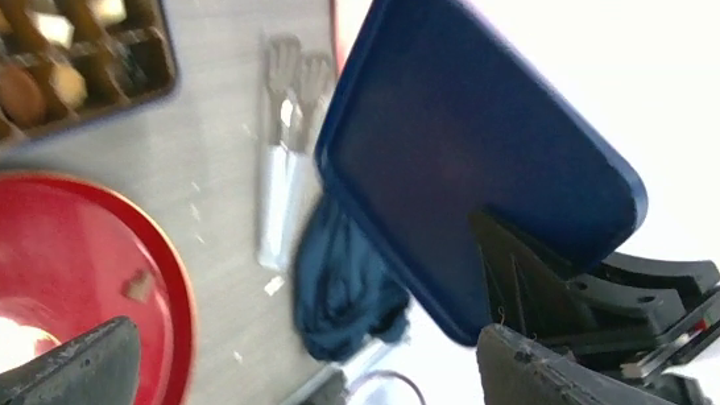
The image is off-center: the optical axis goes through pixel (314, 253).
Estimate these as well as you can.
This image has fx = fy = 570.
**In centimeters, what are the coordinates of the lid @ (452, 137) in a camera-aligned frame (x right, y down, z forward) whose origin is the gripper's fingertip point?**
8.0, -8.3, 17.2

